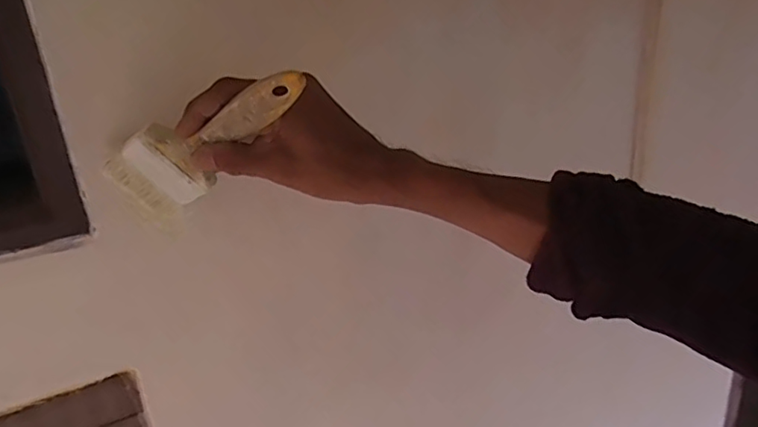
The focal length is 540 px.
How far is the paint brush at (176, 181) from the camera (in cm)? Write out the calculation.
Edge pixels: (293, 70), (147, 221)
Real span parallel to the image plane ~ 14.3 cm
Apparent span = sqrt((293 - 147)**2 + (221 - 70)**2) = 210 px
Depth = focal length * real span / apparent span = 540 * 14.3 / 210 = 36.8 cm
